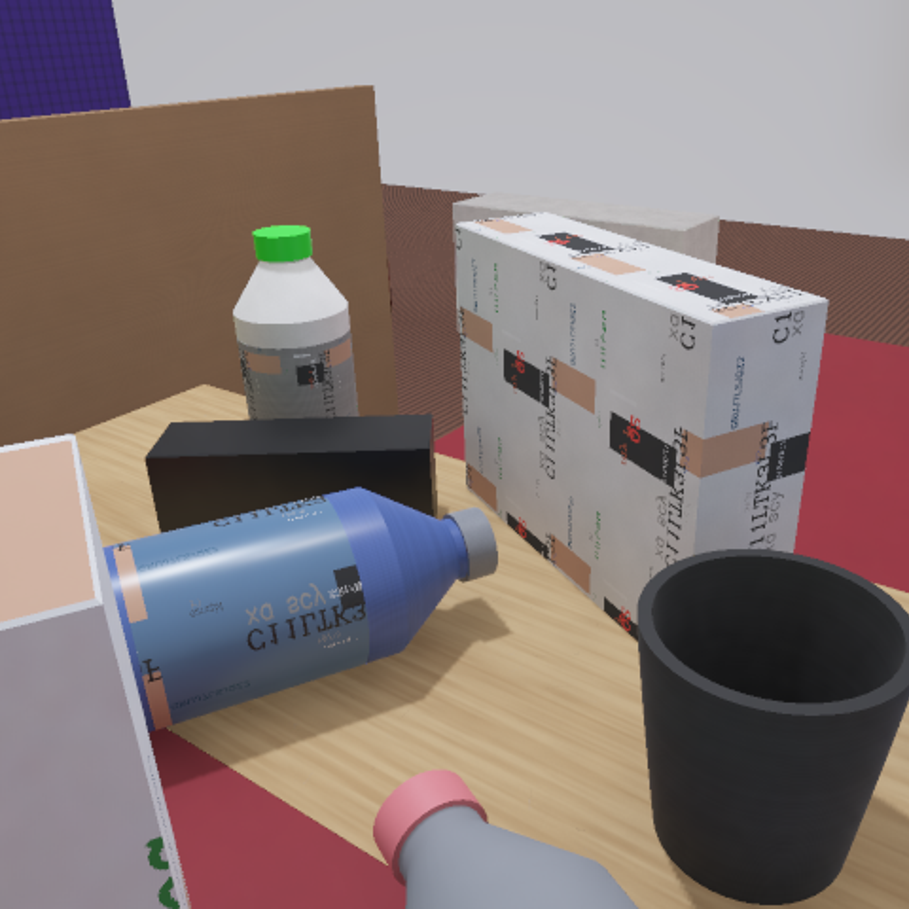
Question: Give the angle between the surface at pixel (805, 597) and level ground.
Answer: 85 deg

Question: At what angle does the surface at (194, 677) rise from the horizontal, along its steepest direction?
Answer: 90 deg

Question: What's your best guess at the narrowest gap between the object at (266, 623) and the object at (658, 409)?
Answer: 1.7 inches

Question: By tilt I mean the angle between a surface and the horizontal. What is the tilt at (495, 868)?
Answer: 27 deg

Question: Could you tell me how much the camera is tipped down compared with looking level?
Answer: 26 deg

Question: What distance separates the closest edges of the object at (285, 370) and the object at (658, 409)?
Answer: 2.8 inches

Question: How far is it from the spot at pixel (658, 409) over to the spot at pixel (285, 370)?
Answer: 9.2 inches

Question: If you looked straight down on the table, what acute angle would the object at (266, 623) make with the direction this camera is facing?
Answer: 67 deg

